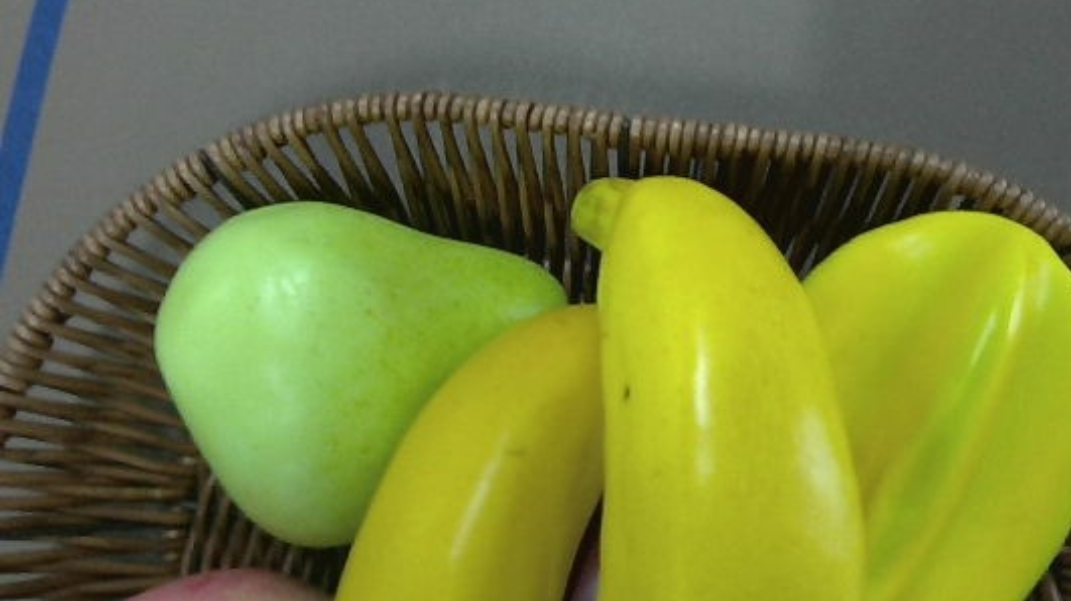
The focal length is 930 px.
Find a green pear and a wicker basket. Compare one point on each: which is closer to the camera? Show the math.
Green pear: pixel (325, 345), depth ≈ 19.2 cm
Wicker basket: pixel (466, 132), depth ≈ 22.5 cm
Comparison: 19.2 < 22.5
Closer to the camera: green pear
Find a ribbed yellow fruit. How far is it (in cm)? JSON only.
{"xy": [969, 406], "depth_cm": 16.1}
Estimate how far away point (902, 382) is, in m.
0.164
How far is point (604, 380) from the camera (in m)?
0.148
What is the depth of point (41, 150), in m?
0.285
